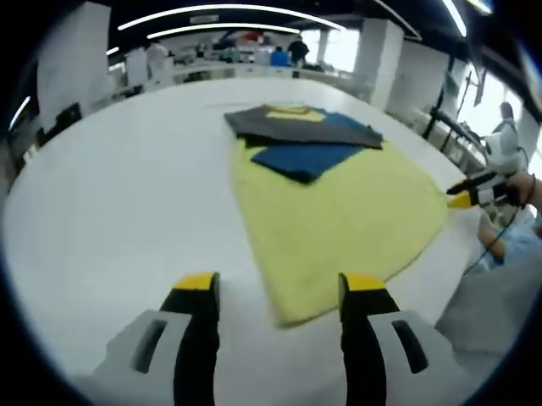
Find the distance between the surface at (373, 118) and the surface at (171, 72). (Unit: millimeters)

2260 millimeters

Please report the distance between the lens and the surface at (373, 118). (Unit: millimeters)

512 millimeters

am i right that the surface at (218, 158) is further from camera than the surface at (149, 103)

No

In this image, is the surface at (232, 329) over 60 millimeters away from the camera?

Yes

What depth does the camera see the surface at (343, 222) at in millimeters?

175 millimeters

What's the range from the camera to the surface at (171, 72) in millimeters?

1484 millimeters

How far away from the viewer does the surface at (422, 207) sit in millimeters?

207 millimeters

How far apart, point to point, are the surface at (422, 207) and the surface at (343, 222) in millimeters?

155 millimeters

